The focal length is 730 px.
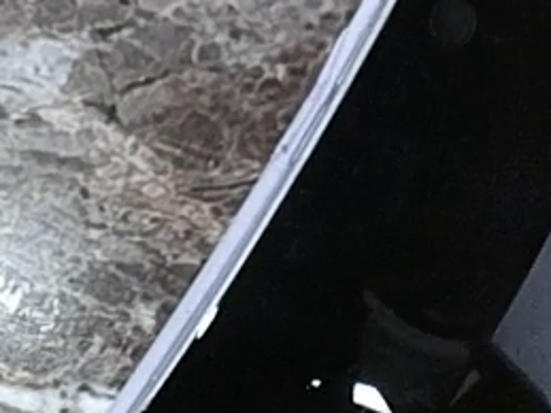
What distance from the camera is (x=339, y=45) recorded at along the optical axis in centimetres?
13.3

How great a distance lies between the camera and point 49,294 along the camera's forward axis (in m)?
0.135

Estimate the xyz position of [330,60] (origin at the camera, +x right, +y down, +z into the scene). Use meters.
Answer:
(0.011, -0.027, 0.133)

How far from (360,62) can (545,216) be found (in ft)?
0.140

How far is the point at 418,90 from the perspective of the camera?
4.57 inches

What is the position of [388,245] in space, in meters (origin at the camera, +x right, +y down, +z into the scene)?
(0.019, 0.007, 0.121)

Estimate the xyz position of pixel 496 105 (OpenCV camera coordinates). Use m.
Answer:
(0.037, -0.016, 0.118)

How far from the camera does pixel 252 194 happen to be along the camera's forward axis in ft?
0.445

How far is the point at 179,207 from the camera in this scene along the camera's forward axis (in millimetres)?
135

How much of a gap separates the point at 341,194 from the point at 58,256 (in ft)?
0.180

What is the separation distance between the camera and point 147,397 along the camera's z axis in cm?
12.6

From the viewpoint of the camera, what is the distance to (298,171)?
0.117 m

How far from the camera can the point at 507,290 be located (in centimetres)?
12.5

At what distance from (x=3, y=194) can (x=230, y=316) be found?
49 millimetres

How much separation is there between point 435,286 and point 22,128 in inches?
3.14

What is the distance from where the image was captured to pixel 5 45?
126 mm

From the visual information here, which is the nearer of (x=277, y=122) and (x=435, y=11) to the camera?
(x=435, y=11)

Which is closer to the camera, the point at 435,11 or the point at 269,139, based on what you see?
the point at 435,11

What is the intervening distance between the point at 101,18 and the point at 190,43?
0.017 meters

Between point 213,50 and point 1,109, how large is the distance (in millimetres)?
41
